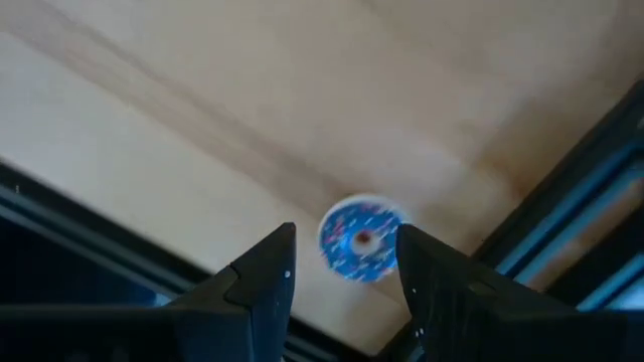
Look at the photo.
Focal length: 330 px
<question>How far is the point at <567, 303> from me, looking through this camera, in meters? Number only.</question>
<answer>0.184</answer>
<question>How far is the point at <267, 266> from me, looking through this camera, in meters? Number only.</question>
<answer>0.070</answer>
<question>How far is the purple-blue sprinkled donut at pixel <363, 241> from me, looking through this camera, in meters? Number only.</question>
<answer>0.197</answer>
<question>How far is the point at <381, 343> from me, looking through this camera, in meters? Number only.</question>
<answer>0.230</answer>
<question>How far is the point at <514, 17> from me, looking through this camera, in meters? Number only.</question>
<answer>0.153</answer>
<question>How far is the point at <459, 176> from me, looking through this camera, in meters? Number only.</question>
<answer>0.182</answer>
